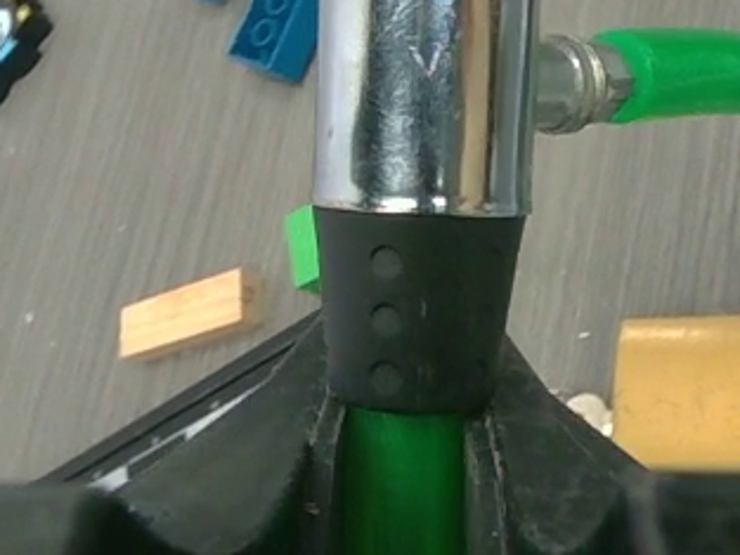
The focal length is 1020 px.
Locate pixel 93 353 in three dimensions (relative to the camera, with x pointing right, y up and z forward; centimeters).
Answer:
(-13.4, -3.6, 51.1)

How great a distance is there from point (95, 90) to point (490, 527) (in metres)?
0.54

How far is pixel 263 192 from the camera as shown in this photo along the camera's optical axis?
18.41 inches

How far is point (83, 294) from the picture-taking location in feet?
1.73

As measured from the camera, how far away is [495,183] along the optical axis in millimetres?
94

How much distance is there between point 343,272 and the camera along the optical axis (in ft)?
0.32

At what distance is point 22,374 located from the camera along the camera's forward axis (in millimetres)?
541

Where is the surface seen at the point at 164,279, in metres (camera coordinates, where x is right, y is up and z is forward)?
(-0.097, 0.000, 0.493)

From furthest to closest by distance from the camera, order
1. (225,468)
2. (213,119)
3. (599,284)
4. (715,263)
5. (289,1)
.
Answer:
1. (213,119)
2. (289,1)
3. (599,284)
4. (715,263)
5. (225,468)

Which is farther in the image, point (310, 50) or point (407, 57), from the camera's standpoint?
point (310, 50)

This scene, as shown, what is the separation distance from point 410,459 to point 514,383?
1.5cm

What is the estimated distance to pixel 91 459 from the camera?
18.18 inches

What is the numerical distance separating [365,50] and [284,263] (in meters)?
0.36

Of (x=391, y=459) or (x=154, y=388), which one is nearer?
(x=391, y=459)

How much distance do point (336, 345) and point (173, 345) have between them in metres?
0.38

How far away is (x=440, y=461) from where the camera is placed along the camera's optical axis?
0.10 m

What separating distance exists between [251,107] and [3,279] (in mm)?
187

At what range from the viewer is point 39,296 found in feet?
1.80

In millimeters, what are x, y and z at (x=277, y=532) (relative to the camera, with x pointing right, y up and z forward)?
(-6, -17, 69)

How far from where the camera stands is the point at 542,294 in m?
0.37

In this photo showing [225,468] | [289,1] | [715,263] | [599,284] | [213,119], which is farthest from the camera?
[213,119]

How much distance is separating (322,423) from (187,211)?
409 millimetres

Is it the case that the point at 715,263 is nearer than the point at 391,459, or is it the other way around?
the point at 391,459
